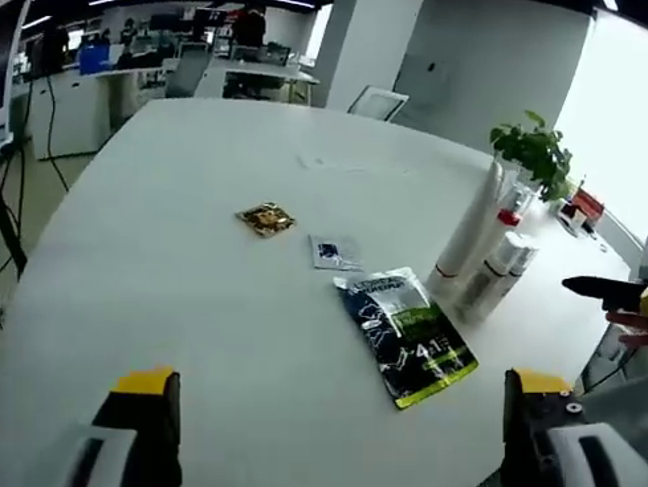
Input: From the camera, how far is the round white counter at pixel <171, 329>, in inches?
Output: Around 8.6 in
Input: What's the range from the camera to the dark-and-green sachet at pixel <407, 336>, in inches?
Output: Around 10.7 in
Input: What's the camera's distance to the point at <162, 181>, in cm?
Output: Around 39.9 cm
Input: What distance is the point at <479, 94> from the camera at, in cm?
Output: Around 233.7 cm
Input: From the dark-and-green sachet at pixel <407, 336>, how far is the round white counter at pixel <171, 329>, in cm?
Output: Around 23.3 cm
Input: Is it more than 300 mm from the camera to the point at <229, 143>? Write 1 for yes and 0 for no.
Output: 1
